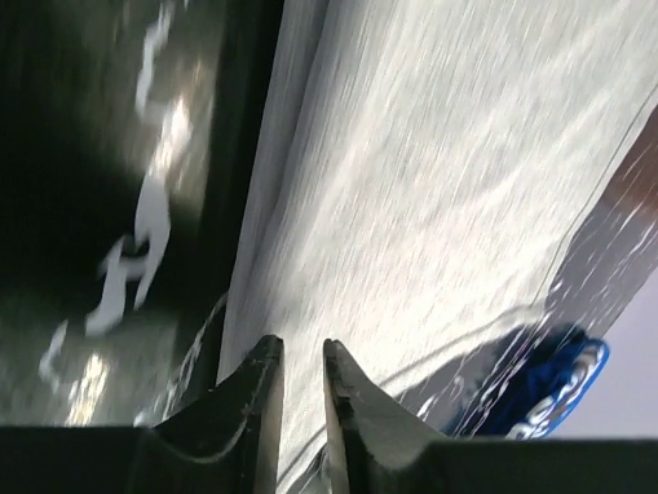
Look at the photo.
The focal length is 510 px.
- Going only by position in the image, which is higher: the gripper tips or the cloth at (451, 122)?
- In the image, the cloth at (451, 122) appears higher than the gripper tips.
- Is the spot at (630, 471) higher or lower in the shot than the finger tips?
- The spot at (630, 471) is lower in the shot.
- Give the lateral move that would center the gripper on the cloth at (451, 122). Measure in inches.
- Looks like 1.8 inches right.
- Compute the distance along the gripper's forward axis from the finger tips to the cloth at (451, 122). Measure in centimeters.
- 6.1 centimeters more.
